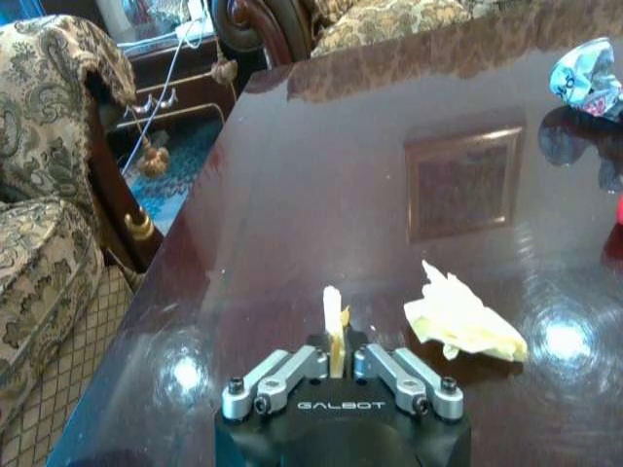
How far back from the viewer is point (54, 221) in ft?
1.965

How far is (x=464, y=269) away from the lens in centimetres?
22.8

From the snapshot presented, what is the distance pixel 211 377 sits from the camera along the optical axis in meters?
0.212

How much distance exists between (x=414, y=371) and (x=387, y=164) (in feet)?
0.746

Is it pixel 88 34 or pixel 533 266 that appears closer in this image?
pixel 533 266

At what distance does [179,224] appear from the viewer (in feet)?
1.154

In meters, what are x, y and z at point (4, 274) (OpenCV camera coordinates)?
(-0.510, 0.046, 0.512)

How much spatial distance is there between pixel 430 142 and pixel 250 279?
22.8 cm

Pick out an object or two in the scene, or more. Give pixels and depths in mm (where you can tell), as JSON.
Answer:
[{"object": "thin yellowish scrap", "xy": [332, 312]}, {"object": "crumpled wrapper", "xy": [585, 77], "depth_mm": 314}, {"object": "dark wooden table", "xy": [321, 165], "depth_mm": 362}]

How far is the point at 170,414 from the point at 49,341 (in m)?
0.529

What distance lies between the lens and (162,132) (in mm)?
1314

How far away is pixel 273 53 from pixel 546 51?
0.831 meters

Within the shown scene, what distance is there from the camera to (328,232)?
0.283 metres

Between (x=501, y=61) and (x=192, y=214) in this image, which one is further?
(x=501, y=61)

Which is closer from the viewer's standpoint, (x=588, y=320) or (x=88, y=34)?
(x=588, y=320)

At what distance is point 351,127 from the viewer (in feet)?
1.351

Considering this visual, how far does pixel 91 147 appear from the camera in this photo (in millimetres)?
693

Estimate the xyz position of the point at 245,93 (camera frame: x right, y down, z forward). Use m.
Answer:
(-0.138, -0.214, 0.624)
